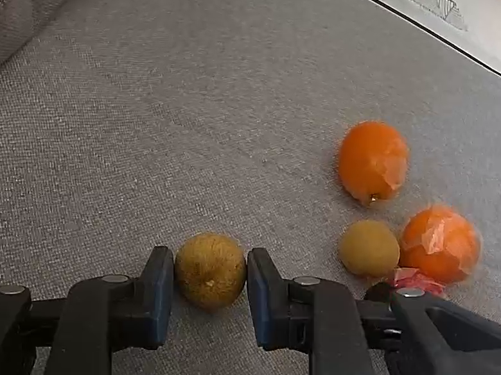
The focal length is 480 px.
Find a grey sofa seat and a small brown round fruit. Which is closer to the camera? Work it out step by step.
Grey sofa seat: at (192, 93), depth ≈ 23.4 cm
Small brown round fruit: at (210, 261), depth ≈ 14.7 cm
Comparison: 14.7 < 23.4
Answer: small brown round fruit
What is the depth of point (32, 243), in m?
0.157
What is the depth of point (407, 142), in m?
0.277
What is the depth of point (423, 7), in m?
0.388
